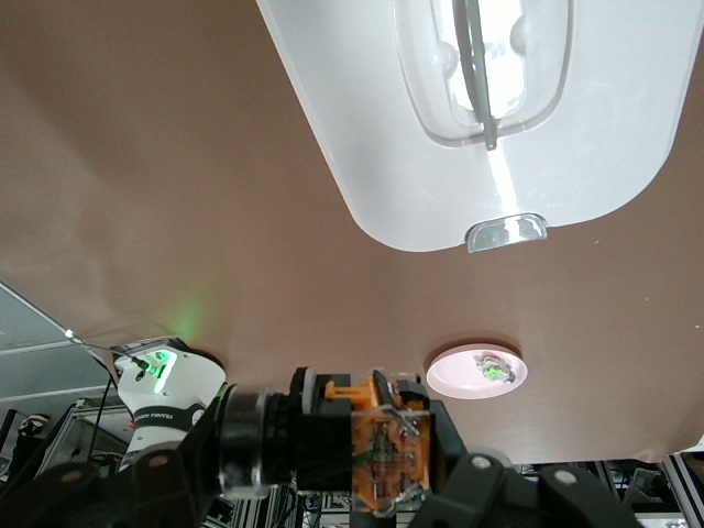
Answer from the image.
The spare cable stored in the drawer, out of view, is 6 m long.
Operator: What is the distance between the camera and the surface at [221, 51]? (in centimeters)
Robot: approximately 40.6 centimetres
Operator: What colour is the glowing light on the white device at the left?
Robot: Bright green
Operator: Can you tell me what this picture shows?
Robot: A close view of a brown surface with a large white plastic piece at the top, a small round opening on the right, and black and orange gripper parts at the bottom, with a white device glowing green on the left.
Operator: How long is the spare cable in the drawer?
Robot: The spare cable is 6 m long.
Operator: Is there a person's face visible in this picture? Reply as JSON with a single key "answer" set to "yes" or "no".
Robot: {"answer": "no"}
